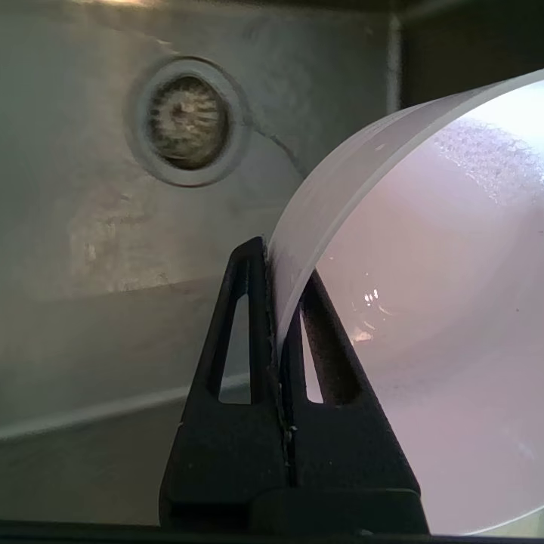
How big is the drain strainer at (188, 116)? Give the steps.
Physical span ~ 12.0 cm
Opposite edges: (183, 186), (193, 58)
Span in pixels = sqrt((193 - 183)**2 + (186 - 58)**2) = 128 px
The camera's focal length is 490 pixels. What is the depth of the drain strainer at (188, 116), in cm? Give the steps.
Depth = focal length * physical span / span in pixels = 490 * 12.0 / 128 = 45.9 cm
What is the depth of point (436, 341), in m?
0.198
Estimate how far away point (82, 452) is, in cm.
43.2
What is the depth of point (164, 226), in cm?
47.6
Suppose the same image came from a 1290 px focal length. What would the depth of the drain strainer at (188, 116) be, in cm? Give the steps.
Depth = focal length * physical span / span in pixels = 1290 * 12.0 / 128 = 120.9 cm
